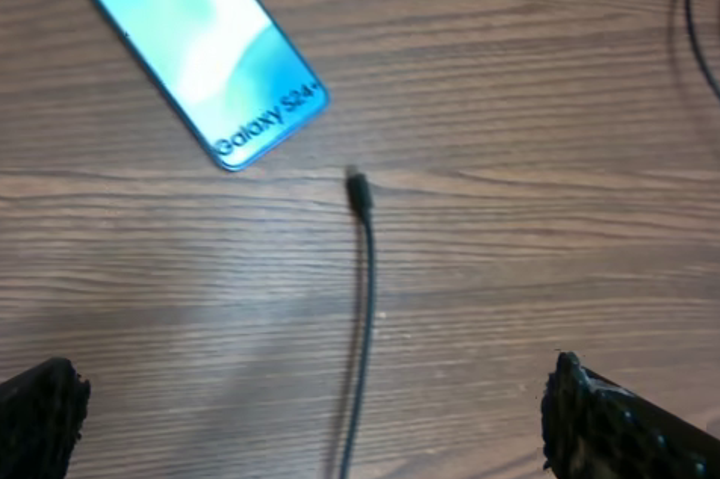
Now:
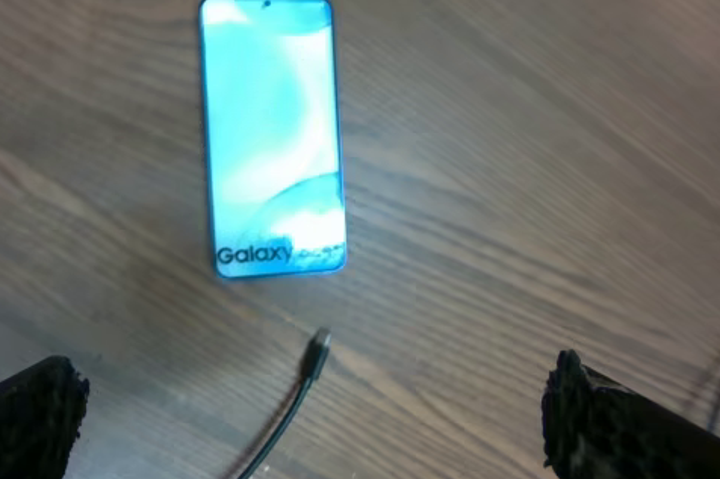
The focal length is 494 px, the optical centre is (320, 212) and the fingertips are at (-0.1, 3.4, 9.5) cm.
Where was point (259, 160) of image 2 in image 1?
[196, 51]
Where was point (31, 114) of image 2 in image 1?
out of view
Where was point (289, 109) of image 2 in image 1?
out of view
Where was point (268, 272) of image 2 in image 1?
[270, 141]
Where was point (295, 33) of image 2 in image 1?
out of view
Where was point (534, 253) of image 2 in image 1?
[473, 7]
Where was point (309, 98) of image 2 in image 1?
out of view
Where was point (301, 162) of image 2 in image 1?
[234, 33]
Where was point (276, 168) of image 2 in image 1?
[216, 49]
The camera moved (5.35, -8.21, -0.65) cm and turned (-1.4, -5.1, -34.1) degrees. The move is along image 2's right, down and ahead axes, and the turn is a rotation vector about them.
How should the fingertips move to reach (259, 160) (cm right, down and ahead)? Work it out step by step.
Same point in image 1: (196, 51)
Lens distortion: small
Corrected for the turn = (196, 51) rotated by (1.4, 5.1, 34.1) degrees = (353, 10)
Parallax in y = 10 - 160 = -150 px
Pixels from centre = 10 - 212 = -202 px
Depth = (focal length × move down - pixels from centre × move ahead) / parallax = (494 × (-8.21) - (-202) × (-0.65)) / (-150) = (-4055.74 - 131.3) / (-150) = -4187.04 / (-150) = 27.9 cm
Right of the camera = (x - centre x) × depth / focal length = (259 - 320) × 27.9 / 494 = -3.4 cm
Down from the camera = (y - centre y) × depth / focal length = (160 - 212) × 27.9 / 494 = -2.9 cm
Offset = (right, down, depth) - fingertips = (-3.4, -2.9, 27.9) - (-0.1, 3.4, 9.5) = (-3.3, -6.3, 18.4) cm
Between the fingers? no
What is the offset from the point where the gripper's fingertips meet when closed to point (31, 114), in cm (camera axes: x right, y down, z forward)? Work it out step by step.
Same point in image 1: out of view, so can't triangulate
Depth by eye ≈ 26.1 cm
Right of the camera ≈ -15.5 cm
Down from the camera ≈ -5.3 cm
Offset = (right, down, depth) - fingertips = (-15.5, -5.3, 26.1) - (-0.1, 3.4, 9.5) = (-15.4, -8.7, 16.6) cm
Between the fingers? no
